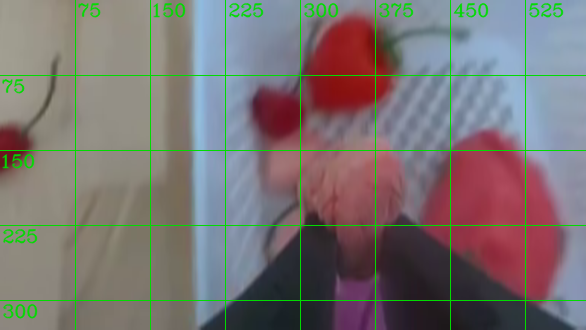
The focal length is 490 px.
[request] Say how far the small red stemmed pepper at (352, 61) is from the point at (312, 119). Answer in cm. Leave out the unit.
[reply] 4
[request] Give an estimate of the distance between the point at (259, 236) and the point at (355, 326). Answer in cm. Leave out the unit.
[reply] 6
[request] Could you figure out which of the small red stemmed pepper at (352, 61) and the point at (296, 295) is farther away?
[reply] small red stemmed pepper at (352, 61)
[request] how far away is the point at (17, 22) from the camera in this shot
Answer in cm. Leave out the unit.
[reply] 26
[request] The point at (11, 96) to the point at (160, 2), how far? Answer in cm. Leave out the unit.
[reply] 9
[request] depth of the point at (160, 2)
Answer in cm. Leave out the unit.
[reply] 26
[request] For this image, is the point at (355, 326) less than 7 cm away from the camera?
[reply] No
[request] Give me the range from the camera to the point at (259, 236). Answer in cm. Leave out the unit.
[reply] 20
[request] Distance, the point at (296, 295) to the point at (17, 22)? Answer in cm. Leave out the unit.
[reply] 26
